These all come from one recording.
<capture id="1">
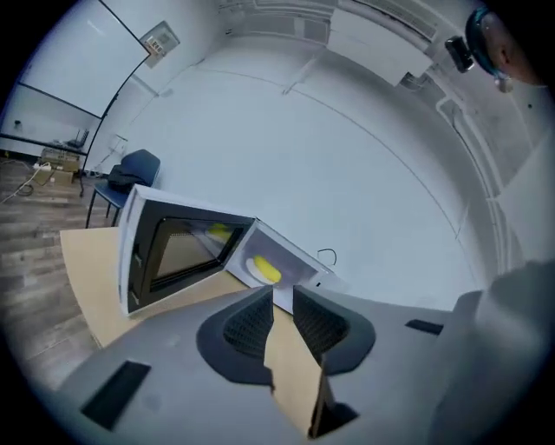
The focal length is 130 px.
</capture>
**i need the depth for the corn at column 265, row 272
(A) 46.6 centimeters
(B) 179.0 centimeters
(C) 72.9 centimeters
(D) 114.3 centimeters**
(A) 46.6 centimeters

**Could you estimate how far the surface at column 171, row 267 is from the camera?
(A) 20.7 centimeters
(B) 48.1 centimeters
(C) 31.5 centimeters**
(A) 20.7 centimeters

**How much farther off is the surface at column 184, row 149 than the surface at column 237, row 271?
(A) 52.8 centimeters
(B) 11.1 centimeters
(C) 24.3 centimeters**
(A) 52.8 centimeters

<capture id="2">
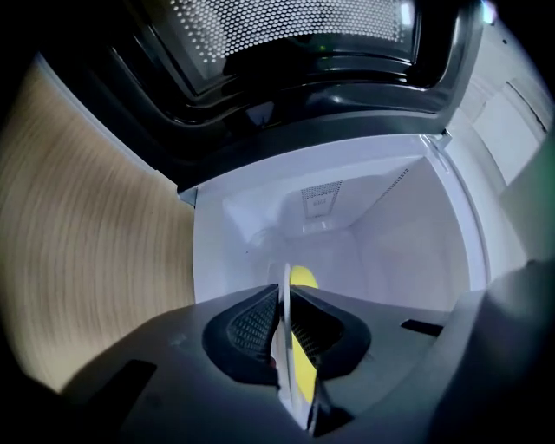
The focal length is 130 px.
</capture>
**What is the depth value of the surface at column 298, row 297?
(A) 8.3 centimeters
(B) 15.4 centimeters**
(A) 8.3 centimeters

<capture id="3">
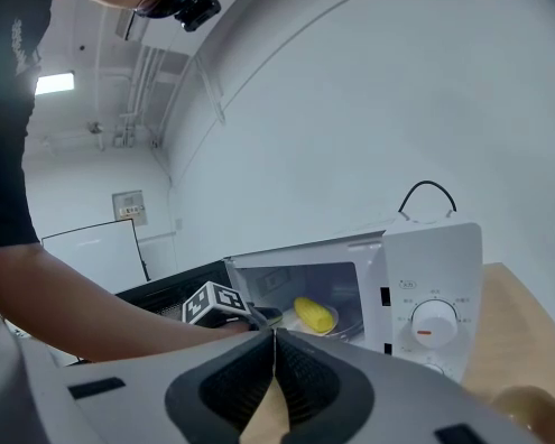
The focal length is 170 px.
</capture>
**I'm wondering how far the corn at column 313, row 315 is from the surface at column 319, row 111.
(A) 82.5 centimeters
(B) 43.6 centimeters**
(A) 82.5 centimeters

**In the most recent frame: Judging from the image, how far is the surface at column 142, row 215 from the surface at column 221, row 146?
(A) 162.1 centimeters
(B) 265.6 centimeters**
(A) 162.1 centimeters

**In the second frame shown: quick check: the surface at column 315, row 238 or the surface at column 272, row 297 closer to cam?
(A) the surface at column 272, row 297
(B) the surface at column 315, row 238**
(A) the surface at column 272, row 297

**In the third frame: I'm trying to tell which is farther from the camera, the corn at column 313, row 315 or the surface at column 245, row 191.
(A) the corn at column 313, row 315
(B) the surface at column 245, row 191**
(B) the surface at column 245, row 191

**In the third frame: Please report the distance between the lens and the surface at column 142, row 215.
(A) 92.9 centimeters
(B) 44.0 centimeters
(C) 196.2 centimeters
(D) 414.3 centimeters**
(C) 196.2 centimeters

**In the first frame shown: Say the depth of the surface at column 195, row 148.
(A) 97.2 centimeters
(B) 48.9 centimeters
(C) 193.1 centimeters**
(A) 97.2 centimeters

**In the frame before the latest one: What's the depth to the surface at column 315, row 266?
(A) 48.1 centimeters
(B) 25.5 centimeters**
(B) 25.5 centimeters

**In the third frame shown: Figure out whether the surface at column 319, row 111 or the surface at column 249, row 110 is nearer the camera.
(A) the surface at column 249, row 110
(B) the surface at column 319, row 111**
(B) the surface at column 319, row 111

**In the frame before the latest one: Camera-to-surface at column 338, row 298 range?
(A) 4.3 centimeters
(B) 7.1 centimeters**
(B) 7.1 centimeters

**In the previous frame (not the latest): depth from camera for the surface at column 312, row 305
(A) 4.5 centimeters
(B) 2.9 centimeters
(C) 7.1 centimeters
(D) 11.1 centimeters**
(C) 7.1 centimeters

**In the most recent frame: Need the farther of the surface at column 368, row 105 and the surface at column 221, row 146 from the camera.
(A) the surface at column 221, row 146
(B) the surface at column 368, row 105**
(A) the surface at column 221, row 146

